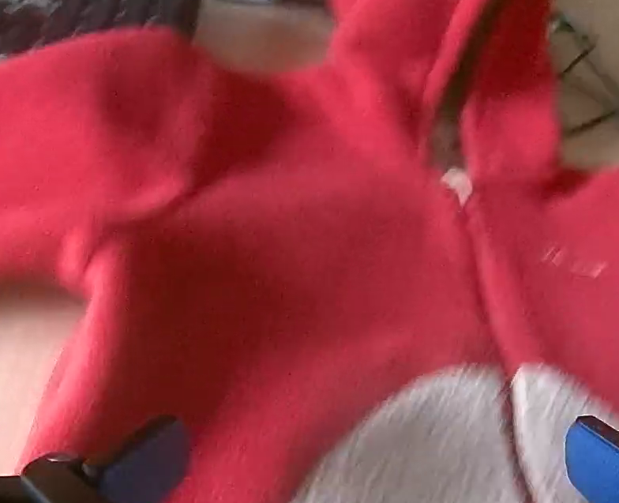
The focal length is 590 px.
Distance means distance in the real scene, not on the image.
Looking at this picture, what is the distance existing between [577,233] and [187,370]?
0.759 ft

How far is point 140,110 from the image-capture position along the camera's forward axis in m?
0.237

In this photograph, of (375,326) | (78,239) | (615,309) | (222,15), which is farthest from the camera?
(222,15)

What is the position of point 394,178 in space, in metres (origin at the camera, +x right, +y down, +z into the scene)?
(0.041, -0.035, 0.287)

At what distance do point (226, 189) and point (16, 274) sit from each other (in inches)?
3.63

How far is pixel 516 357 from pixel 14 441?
19.2 centimetres

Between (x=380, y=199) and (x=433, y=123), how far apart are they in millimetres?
73

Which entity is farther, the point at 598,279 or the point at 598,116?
the point at 598,116

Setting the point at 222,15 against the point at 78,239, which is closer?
the point at 78,239

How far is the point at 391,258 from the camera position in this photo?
25.0cm

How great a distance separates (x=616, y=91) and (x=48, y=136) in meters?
0.478

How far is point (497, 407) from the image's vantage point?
0.710ft

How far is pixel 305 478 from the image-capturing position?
174 mm

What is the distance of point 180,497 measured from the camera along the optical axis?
0.522ft

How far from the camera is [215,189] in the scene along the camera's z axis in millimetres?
237

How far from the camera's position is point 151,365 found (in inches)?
6.82

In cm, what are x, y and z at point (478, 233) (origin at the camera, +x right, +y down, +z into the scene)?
(8.0, -0.9, 28.0)

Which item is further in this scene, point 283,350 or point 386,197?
point 386,197

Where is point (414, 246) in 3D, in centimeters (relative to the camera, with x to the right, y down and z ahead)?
(4.6, -0.2, 26.1)

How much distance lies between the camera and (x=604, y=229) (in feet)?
1.038

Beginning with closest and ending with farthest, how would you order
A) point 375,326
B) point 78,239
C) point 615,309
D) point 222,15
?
point 78,239 < point 375,326 < point 615,309 < point 222,15

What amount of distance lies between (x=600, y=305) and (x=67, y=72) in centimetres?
27.0

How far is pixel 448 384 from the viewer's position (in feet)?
0.709
